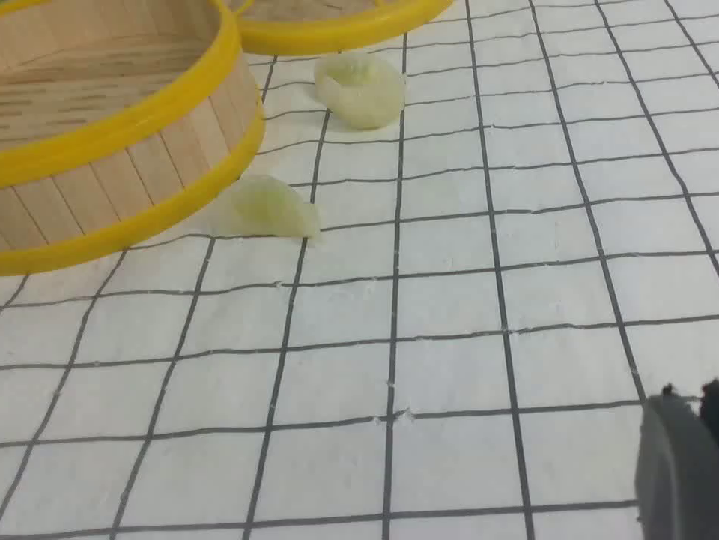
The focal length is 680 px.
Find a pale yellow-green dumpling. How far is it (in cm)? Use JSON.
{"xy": [359, 83], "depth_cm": 44.4}
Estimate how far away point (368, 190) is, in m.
0.388
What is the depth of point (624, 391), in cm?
27.0
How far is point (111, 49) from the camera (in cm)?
50.6
